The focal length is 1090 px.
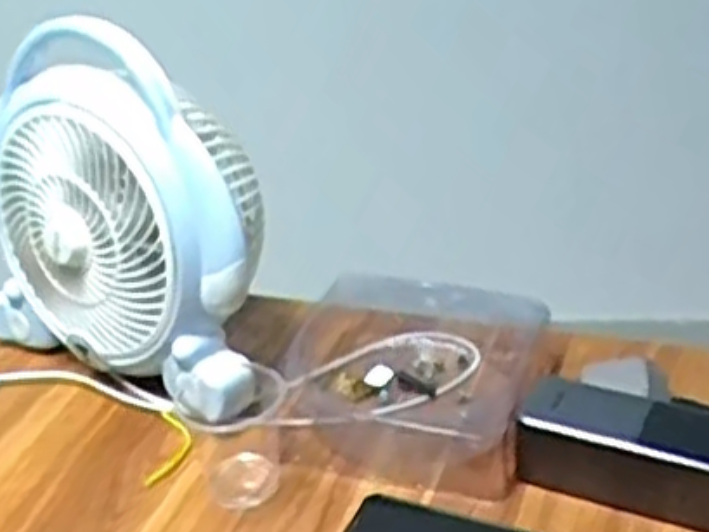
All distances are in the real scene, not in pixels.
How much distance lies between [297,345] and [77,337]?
174 millimetres

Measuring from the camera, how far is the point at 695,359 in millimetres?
791

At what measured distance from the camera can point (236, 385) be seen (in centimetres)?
74.9

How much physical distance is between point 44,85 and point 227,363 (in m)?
0.238

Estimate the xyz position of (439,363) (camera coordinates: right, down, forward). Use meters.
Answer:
(0.064, 0.073, 0.827)

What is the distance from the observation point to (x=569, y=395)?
681 millimetres

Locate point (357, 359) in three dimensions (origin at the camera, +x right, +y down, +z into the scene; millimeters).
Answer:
(3, 73, 851)

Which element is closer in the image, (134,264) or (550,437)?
(550,437)

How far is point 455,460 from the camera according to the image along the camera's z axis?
70.6 centimetres

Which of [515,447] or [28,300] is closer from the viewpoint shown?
[515,447]

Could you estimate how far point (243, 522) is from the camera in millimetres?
687

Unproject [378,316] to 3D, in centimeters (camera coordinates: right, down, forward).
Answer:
(2.0, 4.1, 88.6)

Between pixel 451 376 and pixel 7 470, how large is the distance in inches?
13.03

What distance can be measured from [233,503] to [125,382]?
0.558 feet

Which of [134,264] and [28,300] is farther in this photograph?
[28,300]

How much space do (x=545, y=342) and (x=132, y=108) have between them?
1.161 feet

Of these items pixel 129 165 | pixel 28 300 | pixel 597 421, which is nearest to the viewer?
pixel 597 421

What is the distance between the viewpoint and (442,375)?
0.826 m

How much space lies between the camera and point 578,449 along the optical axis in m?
0.674

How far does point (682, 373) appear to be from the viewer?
2.597 ft

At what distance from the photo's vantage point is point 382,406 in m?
0.781

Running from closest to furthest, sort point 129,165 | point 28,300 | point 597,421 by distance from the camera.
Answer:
point 597,421, point 129,165, point 28,300

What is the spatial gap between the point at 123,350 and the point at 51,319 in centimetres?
8.3
